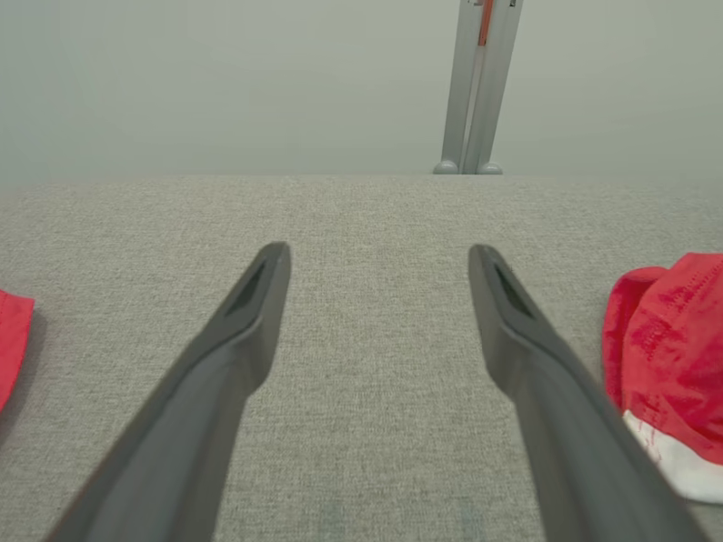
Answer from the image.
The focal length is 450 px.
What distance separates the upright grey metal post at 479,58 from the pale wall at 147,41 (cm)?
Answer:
Approximately 44.7 centimetres.
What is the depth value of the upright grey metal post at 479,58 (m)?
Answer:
Approximately 0.589 metres.
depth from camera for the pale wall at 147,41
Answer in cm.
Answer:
Approximately 55.9 centimetres.
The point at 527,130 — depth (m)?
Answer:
Approximately 0.651 metres.
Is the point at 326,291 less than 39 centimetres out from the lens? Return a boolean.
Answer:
True
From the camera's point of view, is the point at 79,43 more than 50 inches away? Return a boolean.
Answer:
False
